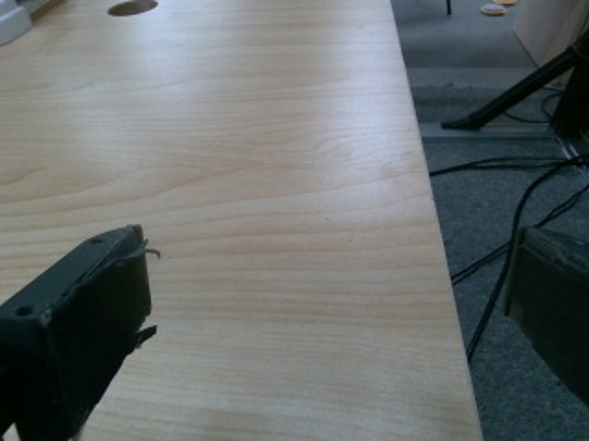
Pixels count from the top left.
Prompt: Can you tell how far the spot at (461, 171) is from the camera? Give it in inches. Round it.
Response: Roughly 44in from the viewpoint.

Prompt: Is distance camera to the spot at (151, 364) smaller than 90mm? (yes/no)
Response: No

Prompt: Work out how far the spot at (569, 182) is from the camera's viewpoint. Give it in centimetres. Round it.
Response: Around 106cm.

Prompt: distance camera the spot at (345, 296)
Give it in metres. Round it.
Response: I'd estimate 0.14m.

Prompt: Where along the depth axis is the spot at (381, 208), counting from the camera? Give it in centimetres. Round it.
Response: The camera is 17cm from the spot at (381, 208).

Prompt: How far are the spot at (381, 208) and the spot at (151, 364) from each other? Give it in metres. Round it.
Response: Around 0.11m.

